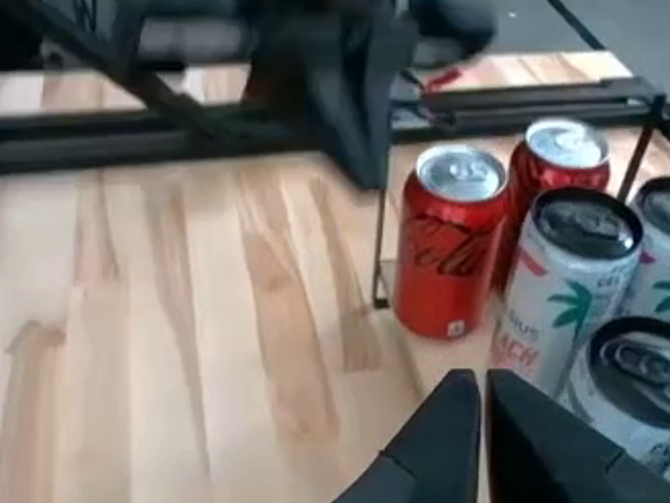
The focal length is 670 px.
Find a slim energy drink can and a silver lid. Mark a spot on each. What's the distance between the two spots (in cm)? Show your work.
Slim energy drink can: at (581, 241), depth: about 30.6 cm
Silver lid: at (459, 172), depth: about 38.9 cm
Offset in the image plane: about 7.0 cm
Depth offset = 38.9 - 30.6 = 8.3 cm
Total distance = sqrt(offset in the image plane^2 + depth offset^2) = sqrt(7.0^2 + 8.3^2) = 10.9 cm
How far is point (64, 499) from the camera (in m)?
0.39
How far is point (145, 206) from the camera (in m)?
0.59
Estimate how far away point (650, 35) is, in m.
3.01
